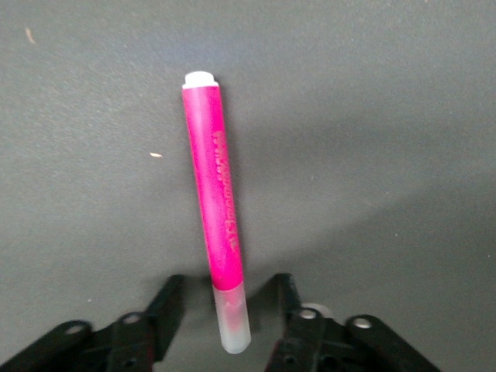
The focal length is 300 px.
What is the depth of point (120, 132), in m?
0.14
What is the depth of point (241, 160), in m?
0.14
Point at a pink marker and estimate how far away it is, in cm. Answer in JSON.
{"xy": [200, 89], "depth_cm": 13.0}
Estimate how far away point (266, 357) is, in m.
0.17
